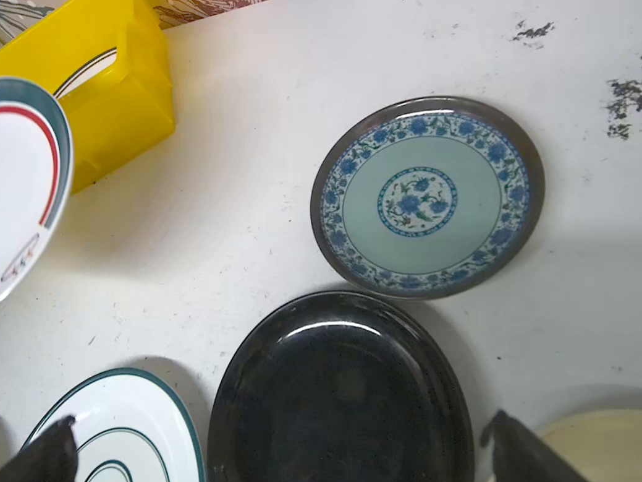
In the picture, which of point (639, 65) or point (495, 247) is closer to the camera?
point (495, 247)

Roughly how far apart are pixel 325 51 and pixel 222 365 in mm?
297

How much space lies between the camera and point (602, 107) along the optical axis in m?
0.28

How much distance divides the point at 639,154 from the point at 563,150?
0.127 feet

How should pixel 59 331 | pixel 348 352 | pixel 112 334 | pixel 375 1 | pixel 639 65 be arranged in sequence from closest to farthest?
pixel 348 352 → pixel 639 65 → pixel 112 334 → pixel 59 331 → pixel 375 1

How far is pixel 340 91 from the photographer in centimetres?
38.1

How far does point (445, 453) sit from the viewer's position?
0.22 m

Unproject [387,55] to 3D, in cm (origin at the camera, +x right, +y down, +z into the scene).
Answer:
(6.1, -16.1, 38.1)

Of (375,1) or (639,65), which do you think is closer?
(639,65)

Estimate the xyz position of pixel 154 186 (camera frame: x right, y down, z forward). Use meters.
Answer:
(-0.175, -0.054, 0.416)

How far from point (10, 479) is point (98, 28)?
22.69 inches

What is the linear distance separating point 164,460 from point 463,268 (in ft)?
0.74

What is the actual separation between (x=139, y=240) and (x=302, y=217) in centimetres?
17.1

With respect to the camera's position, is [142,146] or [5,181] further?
[142,146]

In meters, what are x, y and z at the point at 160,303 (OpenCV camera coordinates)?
(-0.136, 0.048, 0.345)

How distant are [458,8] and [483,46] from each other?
58 mm

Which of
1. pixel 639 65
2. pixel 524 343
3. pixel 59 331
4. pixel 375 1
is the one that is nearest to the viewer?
pixel 524 343

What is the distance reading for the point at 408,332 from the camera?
0.804ft

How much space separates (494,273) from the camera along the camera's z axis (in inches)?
9.71

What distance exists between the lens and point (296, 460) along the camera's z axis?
0.25 metres

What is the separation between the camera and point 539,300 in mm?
248

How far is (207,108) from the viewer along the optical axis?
1.459 ft

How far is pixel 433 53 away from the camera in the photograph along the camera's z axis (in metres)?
0.36
